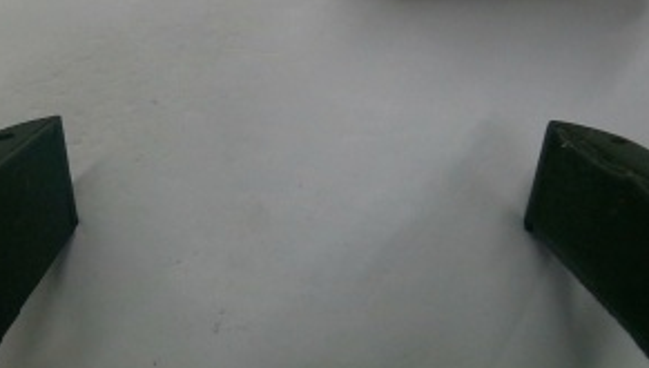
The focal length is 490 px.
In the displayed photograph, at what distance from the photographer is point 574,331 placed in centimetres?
9.8

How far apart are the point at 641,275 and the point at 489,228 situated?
0.034 meters

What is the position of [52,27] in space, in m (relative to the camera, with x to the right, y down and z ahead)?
(-0.065, -0.037, 0.107)

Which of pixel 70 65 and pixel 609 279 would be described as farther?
pixel 70 65

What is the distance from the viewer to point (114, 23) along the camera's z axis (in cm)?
11.0

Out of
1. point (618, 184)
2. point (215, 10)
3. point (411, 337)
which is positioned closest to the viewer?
point (618, 184)

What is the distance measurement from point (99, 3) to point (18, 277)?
73mm

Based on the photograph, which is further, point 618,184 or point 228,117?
point 228,117

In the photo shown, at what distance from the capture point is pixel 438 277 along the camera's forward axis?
0.321 feet

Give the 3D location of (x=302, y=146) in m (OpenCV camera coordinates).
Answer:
(-0.005, -0.008, 0.104)

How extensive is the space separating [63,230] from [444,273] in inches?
2.85

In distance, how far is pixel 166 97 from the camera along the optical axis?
104 millimetres

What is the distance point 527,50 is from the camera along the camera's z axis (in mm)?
122

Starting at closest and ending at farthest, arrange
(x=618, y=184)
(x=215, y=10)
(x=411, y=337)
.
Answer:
(x=618, y=184) < (x=411, y=337) < (x=215, y=10)

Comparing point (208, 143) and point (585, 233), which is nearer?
point (585, 233)

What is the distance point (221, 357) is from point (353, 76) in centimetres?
6.6

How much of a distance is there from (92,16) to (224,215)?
6.1 centimetres

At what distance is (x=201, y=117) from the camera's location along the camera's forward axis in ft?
0.340

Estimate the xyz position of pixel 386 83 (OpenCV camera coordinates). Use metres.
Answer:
(0.014, -0.023, 0.113)

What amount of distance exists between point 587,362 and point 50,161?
0.332 ft

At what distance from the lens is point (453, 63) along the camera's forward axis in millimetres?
118

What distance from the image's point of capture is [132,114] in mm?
102

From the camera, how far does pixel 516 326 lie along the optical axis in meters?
0.096
